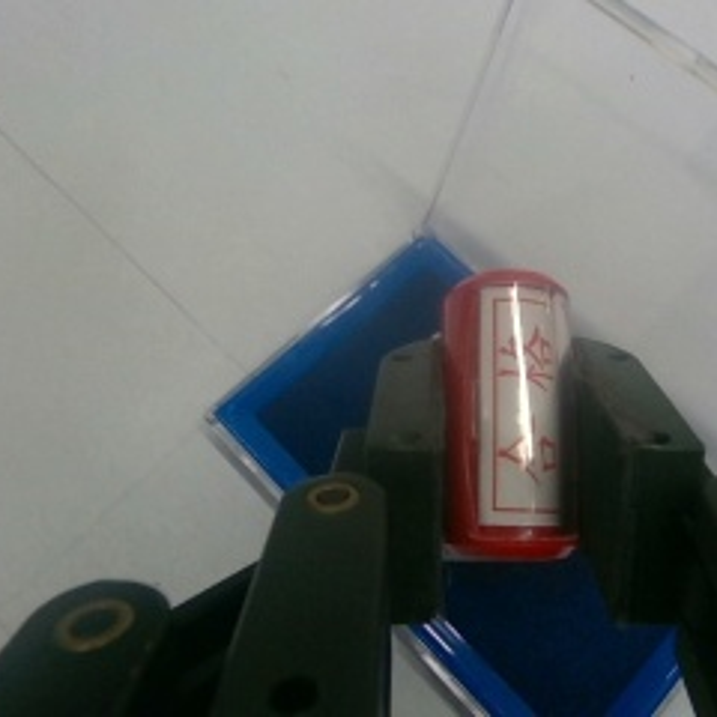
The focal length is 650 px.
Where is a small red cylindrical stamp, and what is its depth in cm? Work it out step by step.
Location: (506, 336)
Opposite edges: (506, 270), (511, 557)
Size in pixels = √((511 - 506)² + (557 - 270)²) = 287 px
Physical size ≈ 4.4 cm
Depth = focal length · physical size / size in pixels = 650 · 4.4 / 287 = 10.0 cm
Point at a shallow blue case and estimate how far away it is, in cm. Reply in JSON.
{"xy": [533, 649], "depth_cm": 16.0}
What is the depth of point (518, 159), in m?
0.23
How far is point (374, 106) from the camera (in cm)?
23.8
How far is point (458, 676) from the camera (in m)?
0.16
